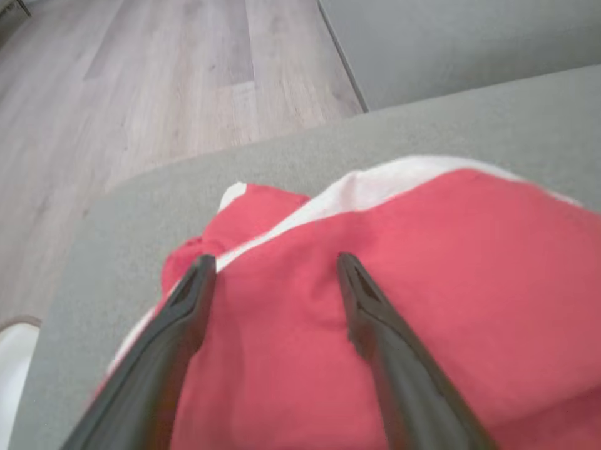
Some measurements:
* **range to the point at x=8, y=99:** 113.7 cm
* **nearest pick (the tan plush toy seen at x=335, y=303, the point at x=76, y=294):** Tan plush toy not visible
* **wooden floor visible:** Yes
